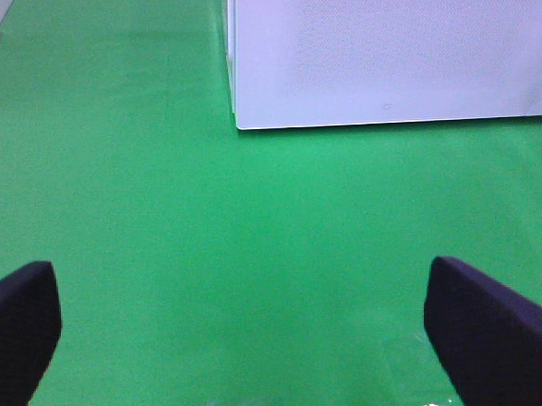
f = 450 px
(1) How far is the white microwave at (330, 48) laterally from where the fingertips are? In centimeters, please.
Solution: Best guess: 9.4 centimetres to the right.
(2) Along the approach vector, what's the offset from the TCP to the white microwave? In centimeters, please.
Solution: 38.5 centimetres from the fingertips.
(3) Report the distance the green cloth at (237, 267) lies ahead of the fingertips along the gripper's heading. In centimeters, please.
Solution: 27.4 centimetres in the pointing direction.
